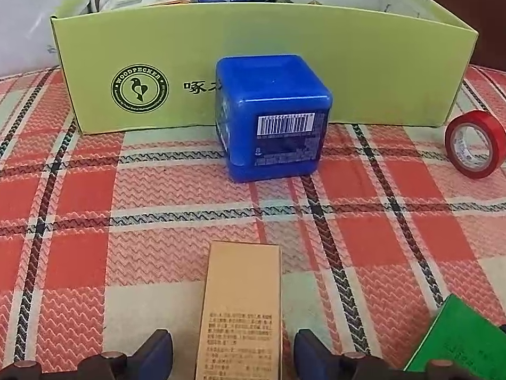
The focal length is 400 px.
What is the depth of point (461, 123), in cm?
23.7
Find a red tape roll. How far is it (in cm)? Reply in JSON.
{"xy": [476, 143], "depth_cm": 23.6}
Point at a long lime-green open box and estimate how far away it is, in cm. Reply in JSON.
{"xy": [381, 72], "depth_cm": 23.7}
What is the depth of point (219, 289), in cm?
14.8
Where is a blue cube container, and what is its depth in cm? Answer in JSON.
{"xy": [273, 115], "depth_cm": 19.4}
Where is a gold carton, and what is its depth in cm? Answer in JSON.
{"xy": [242, 339], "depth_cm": 13.6}
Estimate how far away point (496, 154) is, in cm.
22.3
